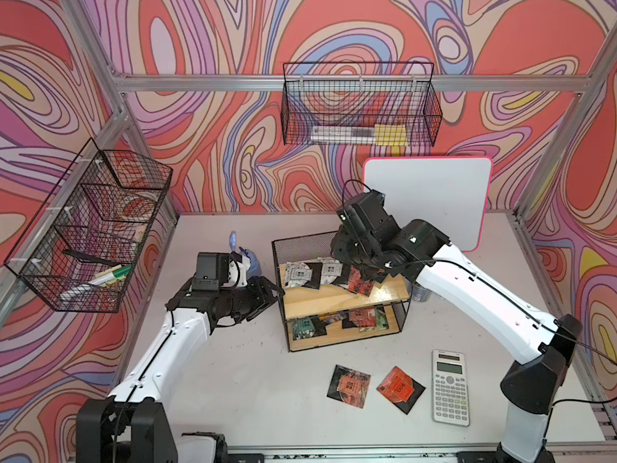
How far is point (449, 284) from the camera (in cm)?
49.1
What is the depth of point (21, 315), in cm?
66.6
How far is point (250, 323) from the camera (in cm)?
79.6
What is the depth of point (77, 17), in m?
0.776
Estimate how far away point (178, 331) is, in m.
0.535
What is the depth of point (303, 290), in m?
0.836
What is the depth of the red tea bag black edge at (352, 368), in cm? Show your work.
Edge pixels: (335, 363), (370, 373)
Real span ≈ 8.7 cm
Apparent span = √((370 - 335)² + (373 - 363)²) = 36 px
Focal length ≈ 360 px
Depth = focal length · real span / apparent span = 360 · 8.7 / 36 = 87.0 cm
